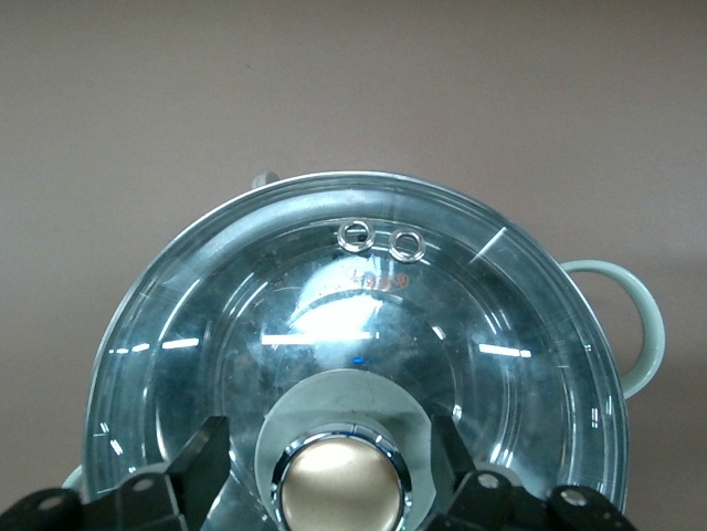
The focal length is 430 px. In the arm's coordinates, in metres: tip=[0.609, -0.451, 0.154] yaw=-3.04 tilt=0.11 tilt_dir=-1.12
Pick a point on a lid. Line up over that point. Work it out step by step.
Lid: pixel (365, 321)
Spot straight below the gripper: (330, 432)
Gap right in the picture ~ 0.013 m
Gap up in the picture ~ 0.037 m
Picture right, in the arm's axes = (cos(yaw), sin(yaw)) = (cos(-3.04), sin(-3.04)) = (-0.995, -0.101)
Picture up, in the arm's axes = (-sin(yaw), cos(yaw)) = (0.101, -0.995)
Move = gap right * picture right + gap up * picture up = 0.013 * (-0.995, -0.101) + 0.037 * (0.101, -0.995) = (-0.009, -0.038) m
Goal = tip + move = (0.609, -0.451) + (-0.009, -0.038) = (0.600, -0.489) m
Length of the move = sqrt((-0.009)**2 + (-0.038)**2) = 0.039 m
Lined up already (within 0.02 m)? 0.039 >= 0.02, so no
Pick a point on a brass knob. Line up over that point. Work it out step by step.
Brass knob: pixel (339, 483)
Spot straight below the gripper: (330, 432)
Gap right in the picture ~ 0.005 m
Gap up in the picture ~ -0.007 m
Picture right, in the arm's axes = (cos(yaw), sin(yaw)) = (cos(-3.04), sin(-3.04)) = (-0.995, -0.101)
Picture up, in the arm's axes = (-sin(yaw), cos(yaw)) = (0.101, -0.995)
Move = gap right * picture right + gap up * picture up = 0.005 * (-0.995, -0.101) + (-0.007) * (0.101, -0.995) = (-0.006, 0.006) m
Goal = tip + move = (0.609, -0.451) + (-0.006, 0.006) = (0.603, -0.445) m
Length of the move = sqrt((-0.006)**2 + 0.006**2) = 0.008 m
Lined up already (within 0.02 m)? 0.008 < 0.02, so yes
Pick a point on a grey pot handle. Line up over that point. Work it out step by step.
Grey pot handle: pixel (651, 333)
Spot straight below the gripper: (330, 432)
Gap right in the picture ~ 0.153 m
Gap up in the picture ~ 0.029 m
Picture right, in the arm's axes = (cos(yaw), sin(yaw)) = (cos(-3.04), sin(-3.04)) = (-0.995, -0.101)
Picture up, in the arm's axes = (-sin(yaw), cos(yaw)) = (0.101, -0.995)
Move = gap right * picture right + gap up * picture up = 0.153 * (-0.995, -0.101) + 0.029 * (0.101, -0.995) = (-0.149, -0.044) m
Goal = tip + move = (0.609, -0.451) + (-0.149, -0.044) = (0.460, -0.495) m
Length of the move = sqrt((-0.149)**2 + (-0.044)**2) = 0.155 m
Lined up already (within 0.02 m)? 0.155 >= 0.02, so no
